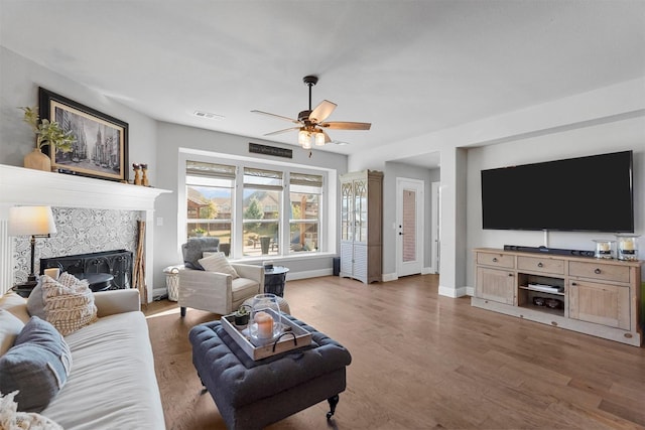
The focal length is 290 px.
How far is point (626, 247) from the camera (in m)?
3.06
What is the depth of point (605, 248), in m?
3.22
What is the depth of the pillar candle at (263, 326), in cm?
179.0
